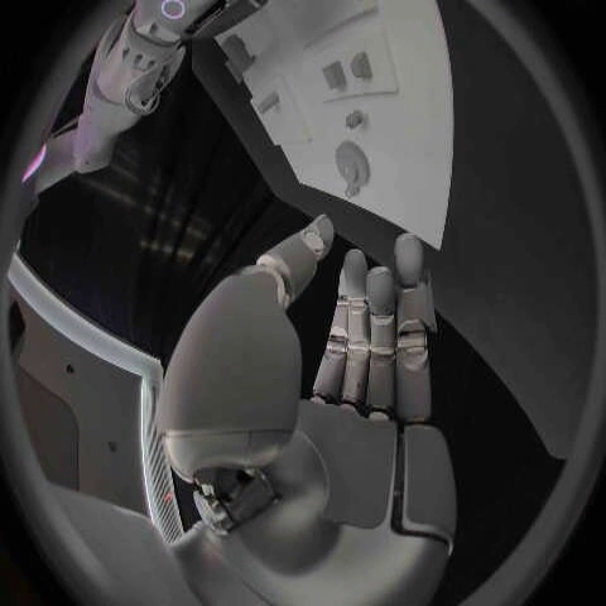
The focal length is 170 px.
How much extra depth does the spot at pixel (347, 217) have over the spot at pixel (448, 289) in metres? 0.154 meters.
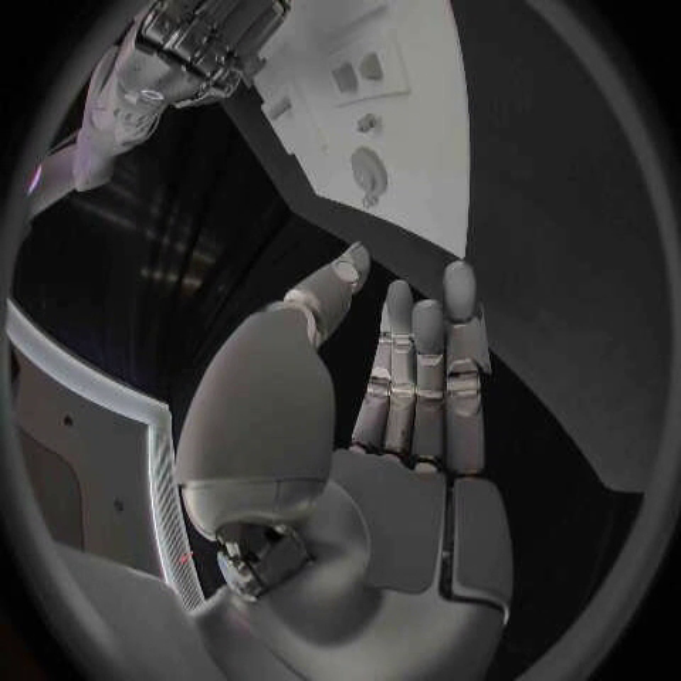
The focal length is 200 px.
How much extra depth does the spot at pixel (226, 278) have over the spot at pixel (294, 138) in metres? 0.787 meters.
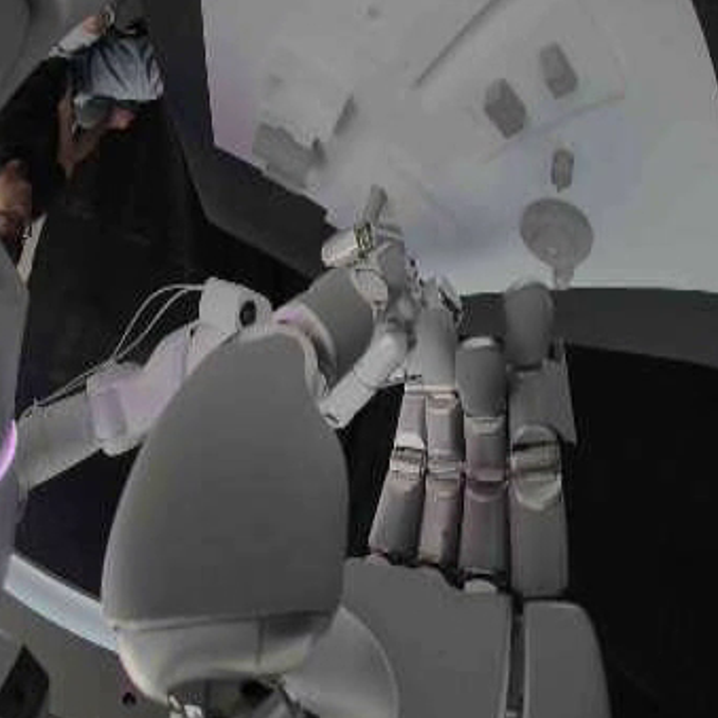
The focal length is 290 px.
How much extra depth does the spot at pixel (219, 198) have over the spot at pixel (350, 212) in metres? 0.122 meters.
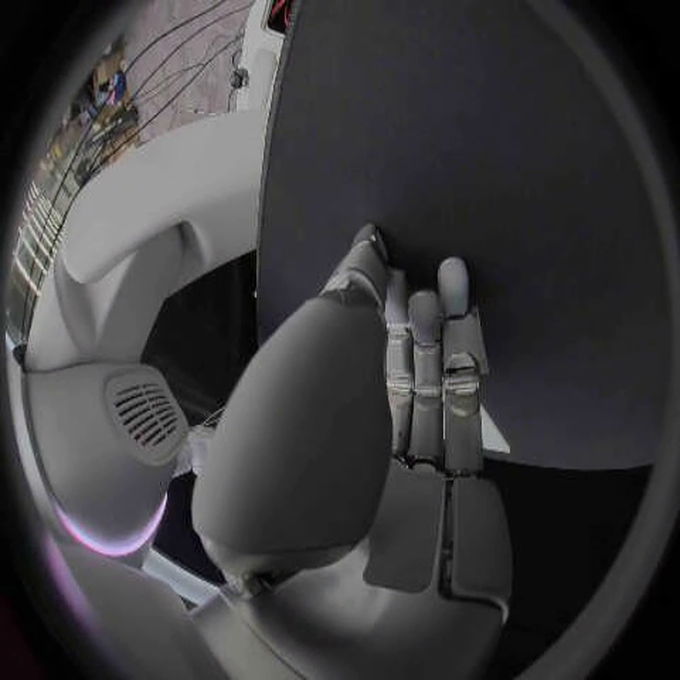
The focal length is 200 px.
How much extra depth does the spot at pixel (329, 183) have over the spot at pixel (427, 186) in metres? 0.024 meters.
